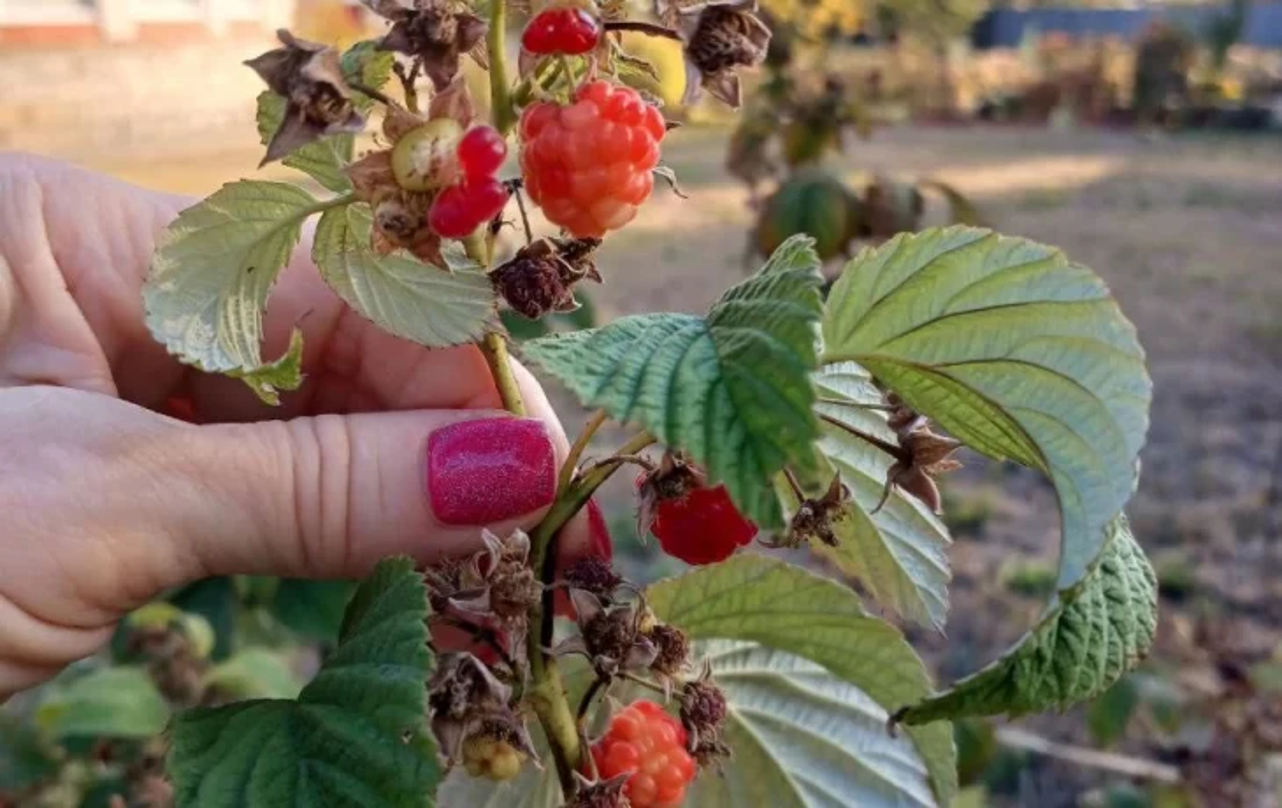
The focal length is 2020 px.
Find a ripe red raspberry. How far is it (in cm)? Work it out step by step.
Location: (590, 157)
Edge pixels: (559, 223), (624, 86)
Size in the image = √((624 − 559)² + (223 − 86)²) = 152 px
True size ≈ 2.1 cm
Distance from the camera = focal length × true size ÷ size in the image = 2020 × 2.1 ÷ 152 = 27.9 cm
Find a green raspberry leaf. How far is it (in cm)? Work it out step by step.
Location: (1007, 360)
Edge pixels: (866, 252), (1133, 473)
Size in the image = √((1133 − 866)² + (473 − 252)²) = 347 px
True size ≈ 4.9 cm
Distance from the camera = focal length × true size ÷ size in the image = 2020 × 4.9 ÷ 347 = 28.5 cm
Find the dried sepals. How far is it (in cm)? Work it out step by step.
Location: (306, 93)
Edge pixels: (288, 32), (318, 139)
Size in the image = √((318 − 288)² + (139 − 32)²) = 111 px
True size ≈ 1.5 cm
Distance from the camera = focal length × true size ÷ size in the image = 2020 × 1.5 ÷ 111 = 27.3 cm
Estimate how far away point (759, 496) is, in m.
0.253
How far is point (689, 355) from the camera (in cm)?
27.2
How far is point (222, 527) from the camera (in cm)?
33.7
